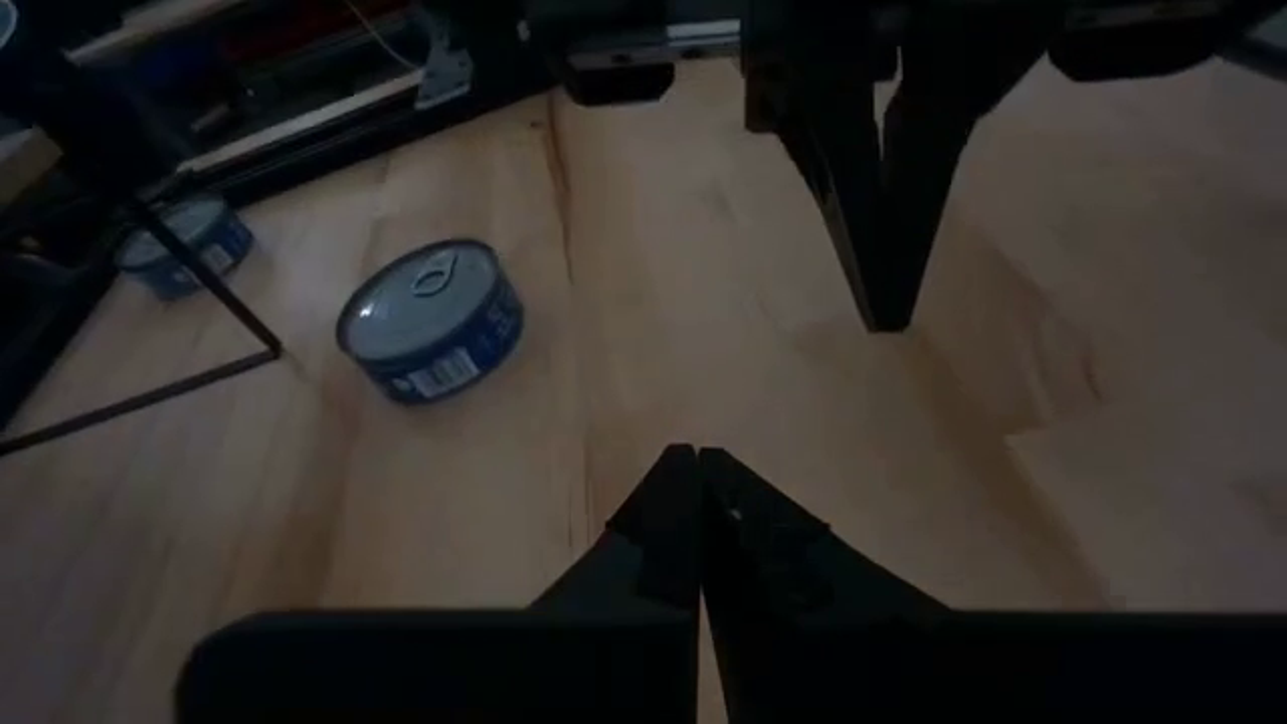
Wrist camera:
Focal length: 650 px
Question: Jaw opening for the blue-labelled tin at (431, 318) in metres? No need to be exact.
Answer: The width of the blue-labelled tin at (431, 318) is 0.08 metres.

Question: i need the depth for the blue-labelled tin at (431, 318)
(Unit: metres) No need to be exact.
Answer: The estimated depth of the blue-labelled tin at (431, 318) from the camera is 0.30 metres.

